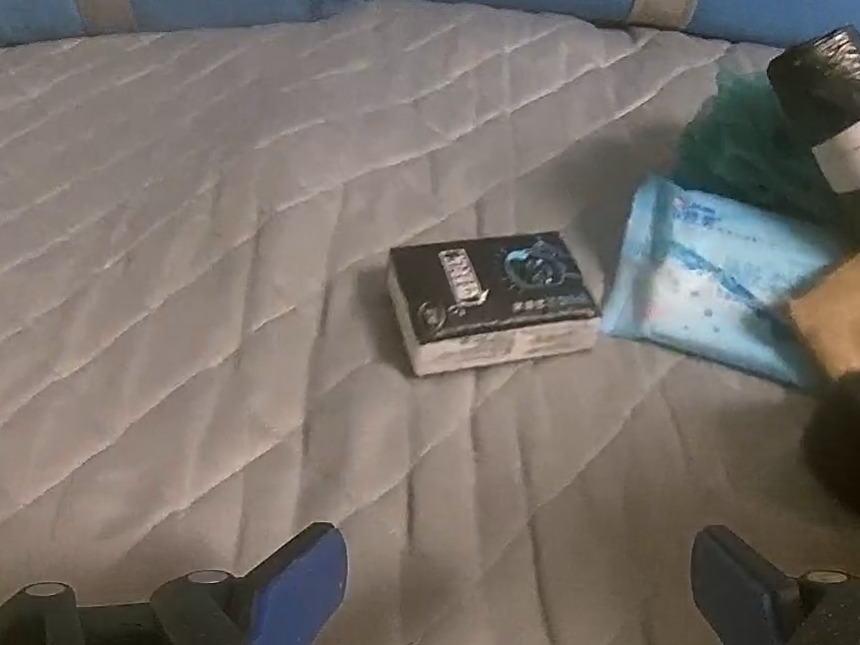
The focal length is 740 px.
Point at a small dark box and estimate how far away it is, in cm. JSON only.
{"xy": [473, 304], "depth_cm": 25.8}
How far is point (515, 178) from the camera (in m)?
0.349
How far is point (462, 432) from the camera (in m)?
0.249
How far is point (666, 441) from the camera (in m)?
0.256
